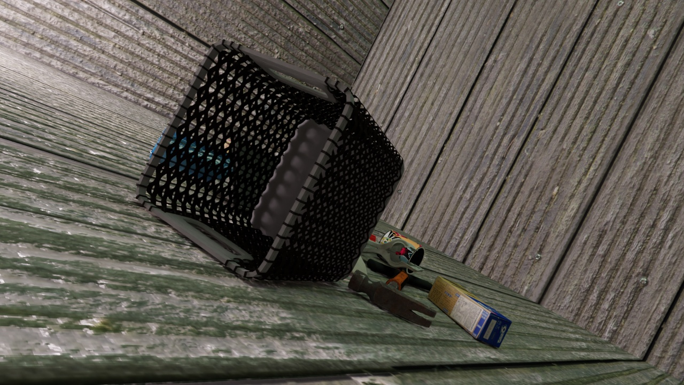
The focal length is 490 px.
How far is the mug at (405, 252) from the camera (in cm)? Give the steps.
Opposite edges: (384, 233), (423, 259)
Real span across the view: about 12.3 cm
Span in the image = sqrt((423 - 384)^2 + (259 - 233)^2) = 47 px
Distance = focal length * real span / span in the image = 490 * 12.3 / 47 = 128.2 cm
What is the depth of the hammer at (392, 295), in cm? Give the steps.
Opposite edges: (349, 280), (431, 321)
Real span across the view: about 16.6 cm
Span in the image = sqrt((431 - 349)^2 + (321 - 280)^2) = 92 px
Distance = focal length * real span / span in the image = 490 * 16.6 / 92 = 88.4 cm
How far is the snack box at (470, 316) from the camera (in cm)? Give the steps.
Opposite edges: (431, 287), (504, 337)
Real span across the view: about 17.2 cm
Span in the image = sqrt((504 - 431)^2 + (337 - 287)^2) = 88 px
Distance = focal length * real span / span in the image = 490 * 17.2 / 88 = 95.8 cm
